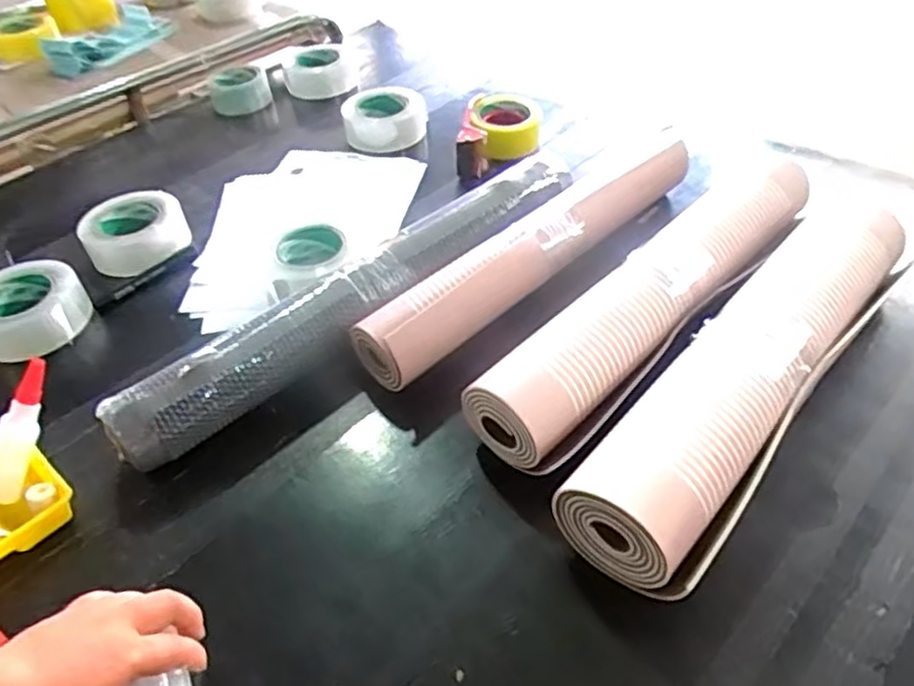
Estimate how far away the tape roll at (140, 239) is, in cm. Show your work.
Opposite edges: (88, 256), (181, 206)
Actual span ≈ 14.2 cm
Span in the image = √((181 − 88)² + (256 − 206)²) = 106 px
Focal length ≈ 690 px
Depth = focal length × actual span ÷ span in the image = 690 × 14.2 ÷ 106 = 92.4 cm
